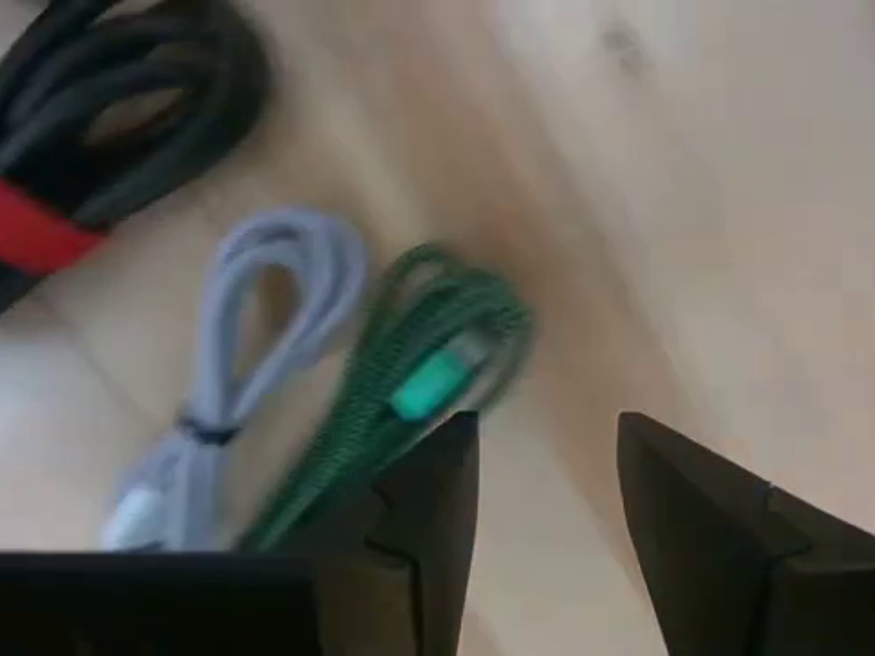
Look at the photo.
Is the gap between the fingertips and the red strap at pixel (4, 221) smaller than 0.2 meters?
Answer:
yes
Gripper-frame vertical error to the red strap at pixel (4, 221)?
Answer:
0.035 meters up
